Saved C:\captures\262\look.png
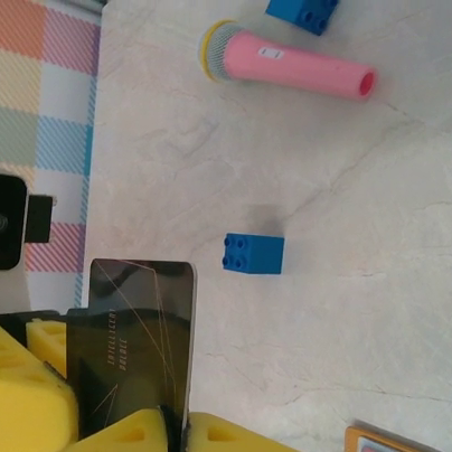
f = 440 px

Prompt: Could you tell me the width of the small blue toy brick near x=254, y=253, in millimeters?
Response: 31

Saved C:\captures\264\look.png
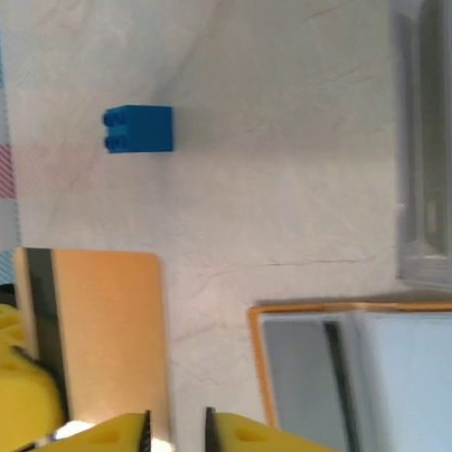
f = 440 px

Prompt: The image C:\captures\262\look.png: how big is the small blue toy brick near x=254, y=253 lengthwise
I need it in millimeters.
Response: 49

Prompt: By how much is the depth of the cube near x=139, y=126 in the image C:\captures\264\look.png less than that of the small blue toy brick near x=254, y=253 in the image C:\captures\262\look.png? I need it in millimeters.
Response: 51

